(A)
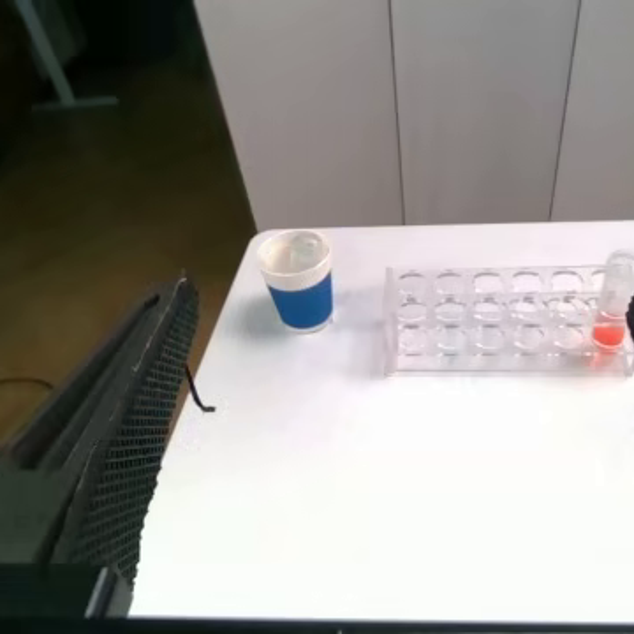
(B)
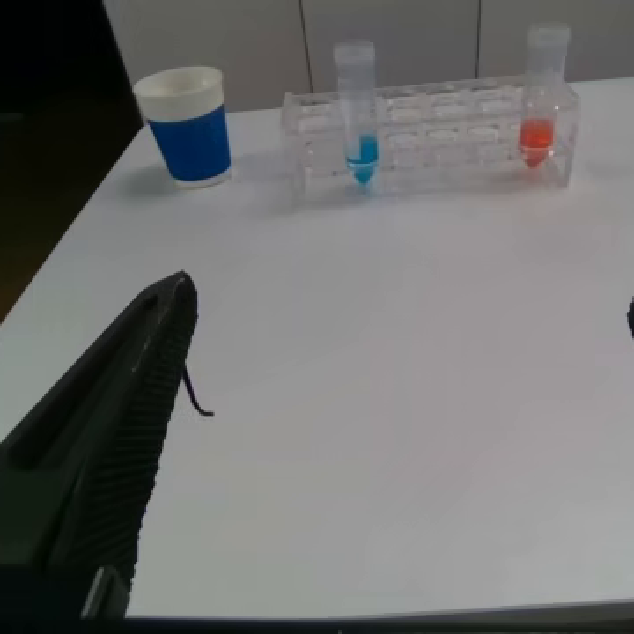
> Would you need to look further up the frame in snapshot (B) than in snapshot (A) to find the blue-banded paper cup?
yes
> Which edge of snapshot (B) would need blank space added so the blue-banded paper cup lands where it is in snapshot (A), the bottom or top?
top
